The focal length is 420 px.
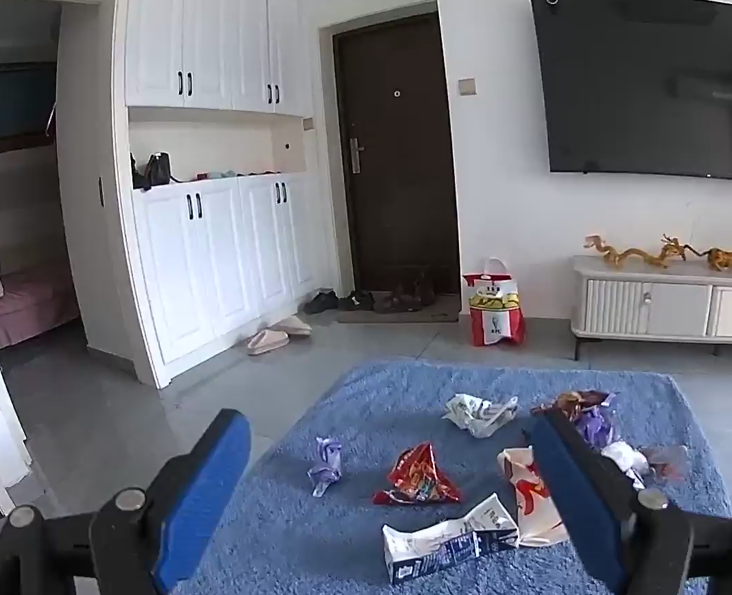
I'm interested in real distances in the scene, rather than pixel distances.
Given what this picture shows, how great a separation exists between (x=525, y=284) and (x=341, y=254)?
141.9cm

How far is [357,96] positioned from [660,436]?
285.9 cm

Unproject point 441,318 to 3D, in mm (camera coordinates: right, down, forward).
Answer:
(431, 118, 2381)

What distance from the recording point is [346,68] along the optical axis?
2.73 m

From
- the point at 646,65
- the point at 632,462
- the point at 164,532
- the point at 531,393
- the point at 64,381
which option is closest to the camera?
the point at 164,532

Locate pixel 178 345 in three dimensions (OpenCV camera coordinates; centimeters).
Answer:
(-94.2, 23.8, 194.9)

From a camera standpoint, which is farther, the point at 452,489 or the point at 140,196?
the point at 140,196

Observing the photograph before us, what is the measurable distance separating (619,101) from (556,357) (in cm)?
119.5

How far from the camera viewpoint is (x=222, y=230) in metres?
2.17

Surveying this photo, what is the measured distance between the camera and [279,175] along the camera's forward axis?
255.2 centimetres

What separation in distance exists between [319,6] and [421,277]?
6.833ft

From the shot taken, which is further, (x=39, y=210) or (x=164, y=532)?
(x=39, y=210)

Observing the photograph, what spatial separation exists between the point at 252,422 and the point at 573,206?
167.2 centimetres

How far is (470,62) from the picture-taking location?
179.4 centimetres

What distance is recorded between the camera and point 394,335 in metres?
2.23

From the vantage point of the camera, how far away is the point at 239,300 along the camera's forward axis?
2331mm

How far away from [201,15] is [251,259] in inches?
57.90

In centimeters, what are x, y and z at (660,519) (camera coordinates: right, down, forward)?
(5.7, 4.4, 5.9)

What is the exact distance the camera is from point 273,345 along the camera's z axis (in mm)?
2207

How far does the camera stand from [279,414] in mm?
1582

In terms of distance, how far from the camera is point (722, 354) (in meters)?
1.41

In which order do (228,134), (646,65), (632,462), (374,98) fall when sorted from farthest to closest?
(374,98)
(228,134)
(646,65)
(632,462)

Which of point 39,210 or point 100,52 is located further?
point 39,210
